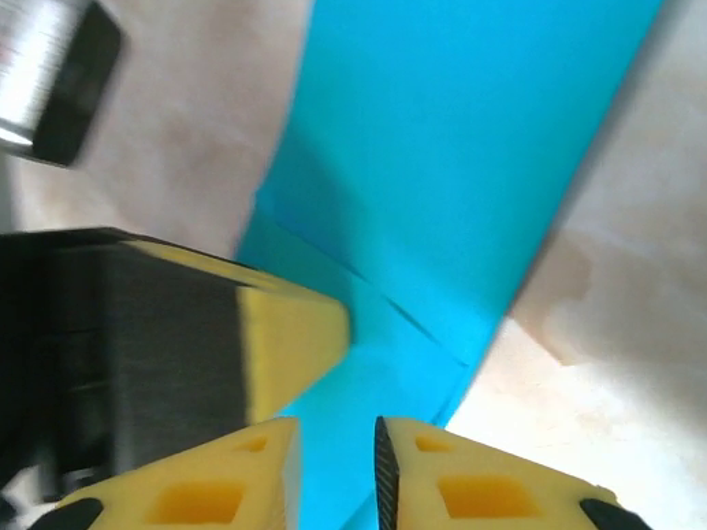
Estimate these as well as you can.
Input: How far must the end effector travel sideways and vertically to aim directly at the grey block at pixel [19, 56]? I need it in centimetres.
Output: left by 7.4 cm, up by 5.7 cm
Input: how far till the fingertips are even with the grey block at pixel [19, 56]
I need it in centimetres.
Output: 6.0 cm
